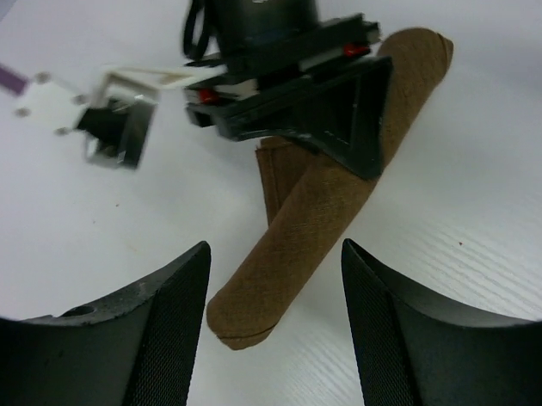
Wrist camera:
- How far into the scene is point (193, 96), counting from the camera? A rough figure will do. Answer in a sentence.
- The z-distance from the camera to point (193, 96) is 7 inches.
- How far into the scene is point (289, 367), counting from the camera? A rough figure will do. Answer in a sentence.
- The z-distance from the camera to point (289, 367) is 9 inches.
- How far into the scene is point (485, 60), counting from the camera? A rough figure will do. Answer in a sentence.
- The z-distance from the camera to point (485, 60) is 10 inches.
- How far into the scene is point (239, 67), counting from the camera? A rough figure will do. Answer in a sentence.
- The z-distance from the camera to point (239, 67) is 6 inches.
- How far into the scene is point (495, 180), counting from the camera? A rough figure will do. Answer in a sentence.
- The z-distance from the camera to point (495, 180) is 9 inches.
- How far into the scene is point (412, 286), counting from the camera? A rough figure will do. Answer in a sentence.
- The z-distance from the camera to point (412, 286) is 4 inches.
- What depth would a depth sensor at the camera report for point (452, 84)? A rough figure will do. Answer in a sentence.
- The estimated depth of point (452, 84) from the camera is 10 inches.
- Q: distance between point (289, 367) and point (412, 286)? A rough figure will do. Answer in a sentence.
- The distance separating point (289, 367) and point (412, 286) is roughly 7 inches.
